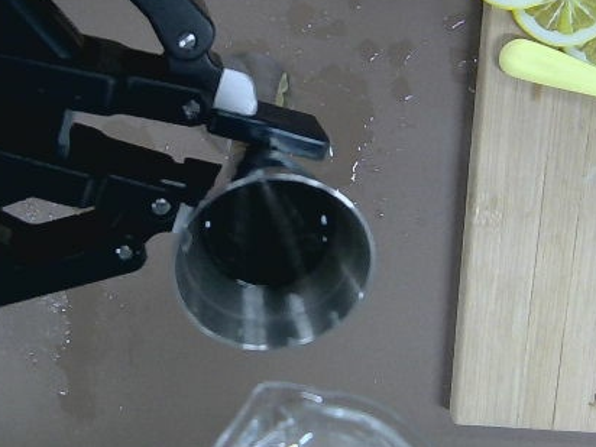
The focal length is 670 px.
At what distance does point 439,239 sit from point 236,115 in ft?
0.852

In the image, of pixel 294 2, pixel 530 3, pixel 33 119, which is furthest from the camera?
pixel 294 2

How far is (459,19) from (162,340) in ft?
0.947

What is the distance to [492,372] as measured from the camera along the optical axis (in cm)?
44.9

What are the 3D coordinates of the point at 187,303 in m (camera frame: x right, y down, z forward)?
(-0.030, 0.021, 0.179)

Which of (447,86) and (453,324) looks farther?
(453,324)

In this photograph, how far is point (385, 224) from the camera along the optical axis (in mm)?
442

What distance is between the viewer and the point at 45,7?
0.188 meters

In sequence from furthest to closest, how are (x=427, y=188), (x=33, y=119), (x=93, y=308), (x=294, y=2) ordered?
(x=93, y=308), (x=427, y=188), (x=294, y=2), (x=33, y=119)

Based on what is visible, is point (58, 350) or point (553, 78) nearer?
point (553, 78)

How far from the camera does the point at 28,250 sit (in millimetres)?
223

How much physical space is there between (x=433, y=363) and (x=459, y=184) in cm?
12.5

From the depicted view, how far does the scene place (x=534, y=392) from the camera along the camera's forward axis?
0.452 m

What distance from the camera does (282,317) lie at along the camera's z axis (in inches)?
7.67

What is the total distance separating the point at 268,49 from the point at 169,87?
0.734 ft

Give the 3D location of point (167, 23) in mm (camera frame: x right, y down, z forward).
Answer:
(-39, -59, 193)

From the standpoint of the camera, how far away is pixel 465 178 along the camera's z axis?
432 mm

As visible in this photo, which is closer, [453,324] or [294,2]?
[294,2]

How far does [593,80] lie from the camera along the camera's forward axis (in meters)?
0.387

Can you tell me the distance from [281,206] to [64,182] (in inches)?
2.72

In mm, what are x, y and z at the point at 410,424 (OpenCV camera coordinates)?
(78, 140, 480)

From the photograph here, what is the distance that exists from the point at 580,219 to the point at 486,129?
81 millimetres

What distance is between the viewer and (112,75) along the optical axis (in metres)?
0.195
